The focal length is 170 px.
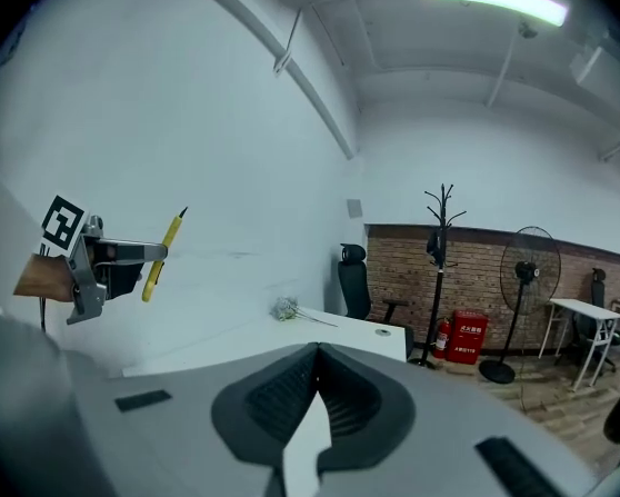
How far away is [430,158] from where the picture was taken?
1557 millimetres

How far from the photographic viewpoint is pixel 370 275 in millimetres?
2013

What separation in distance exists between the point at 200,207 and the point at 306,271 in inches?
29.46

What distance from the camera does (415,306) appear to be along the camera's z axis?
5.683 ft

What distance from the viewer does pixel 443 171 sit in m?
1.490

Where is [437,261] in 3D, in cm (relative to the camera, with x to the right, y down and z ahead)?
(115.3, 10.7, 129.5)

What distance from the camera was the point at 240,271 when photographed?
2.108 feet

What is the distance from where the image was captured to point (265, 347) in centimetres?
50.2

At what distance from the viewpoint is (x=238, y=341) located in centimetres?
51.4

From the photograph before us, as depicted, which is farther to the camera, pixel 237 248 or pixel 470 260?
pixel 470 260

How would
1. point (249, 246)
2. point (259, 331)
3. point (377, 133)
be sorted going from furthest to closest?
point (377, 133) → point (249, 246) → point (259, 331)

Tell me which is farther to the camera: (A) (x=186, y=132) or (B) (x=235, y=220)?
(B) (x=235, y=220)

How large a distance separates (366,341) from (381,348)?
0.067 metres

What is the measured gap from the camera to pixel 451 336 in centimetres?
135.1

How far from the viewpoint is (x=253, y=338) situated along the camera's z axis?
0.552 meters

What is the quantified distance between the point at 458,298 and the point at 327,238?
1.695 meters

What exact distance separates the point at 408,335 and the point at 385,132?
7.571ft

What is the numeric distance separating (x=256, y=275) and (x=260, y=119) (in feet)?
2.347

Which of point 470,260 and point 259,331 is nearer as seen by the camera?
point 259,331

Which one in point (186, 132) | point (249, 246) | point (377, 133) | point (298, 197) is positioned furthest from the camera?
point (377, 133)

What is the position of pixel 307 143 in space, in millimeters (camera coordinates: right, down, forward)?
(-23, -701, 1038)

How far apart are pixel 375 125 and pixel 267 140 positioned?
6.250 ft

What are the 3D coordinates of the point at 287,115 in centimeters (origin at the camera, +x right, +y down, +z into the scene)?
(-13.5, -76.3, 82.9)
